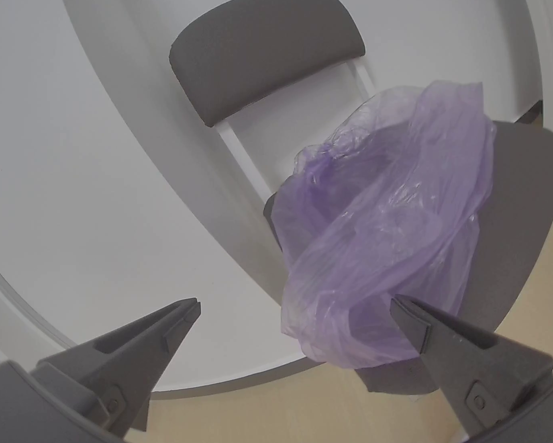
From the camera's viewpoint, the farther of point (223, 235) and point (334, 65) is point (334, 65).
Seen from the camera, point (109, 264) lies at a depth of 28.0 cm.
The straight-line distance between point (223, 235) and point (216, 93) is 24.0 cm.
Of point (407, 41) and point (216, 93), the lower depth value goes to point (216, 93).
